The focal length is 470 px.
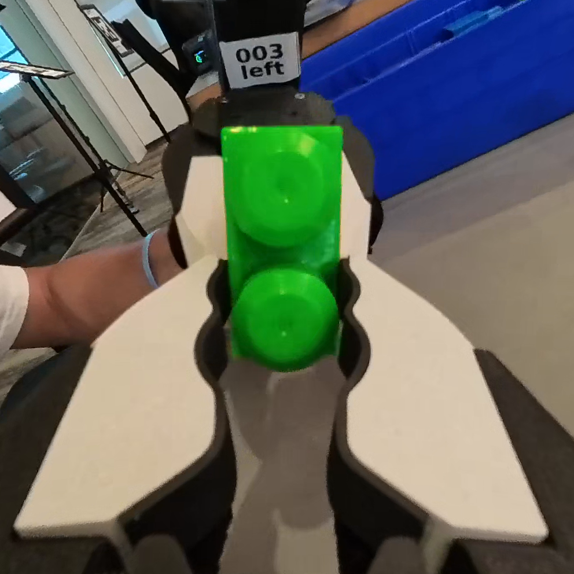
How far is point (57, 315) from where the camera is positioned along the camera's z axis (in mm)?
462

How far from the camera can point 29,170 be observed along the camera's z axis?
4.233m

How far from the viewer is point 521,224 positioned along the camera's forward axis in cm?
31.4

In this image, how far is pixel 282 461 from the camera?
9.94 inches

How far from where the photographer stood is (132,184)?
13.981 feet

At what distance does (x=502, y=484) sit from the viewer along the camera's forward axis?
6.7cm

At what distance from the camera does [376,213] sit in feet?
0.736

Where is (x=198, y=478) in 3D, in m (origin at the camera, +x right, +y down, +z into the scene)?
(-0.013, 0.028, 0.068)

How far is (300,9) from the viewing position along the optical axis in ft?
0.721

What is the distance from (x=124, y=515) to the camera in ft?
0.203
